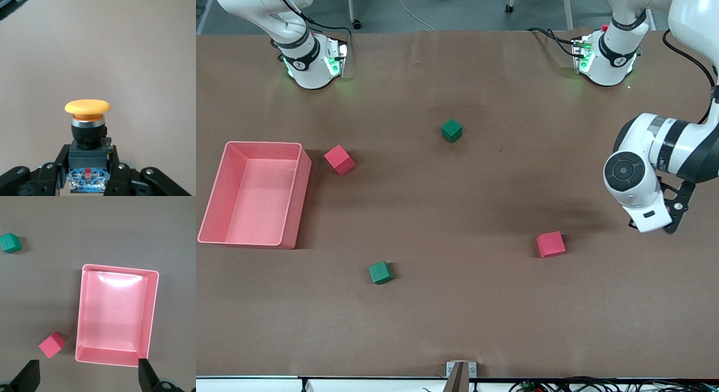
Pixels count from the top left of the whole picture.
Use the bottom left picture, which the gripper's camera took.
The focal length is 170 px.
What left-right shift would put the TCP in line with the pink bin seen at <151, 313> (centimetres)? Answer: 18.0 to the right
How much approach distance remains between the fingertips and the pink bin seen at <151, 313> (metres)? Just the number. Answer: 0.377
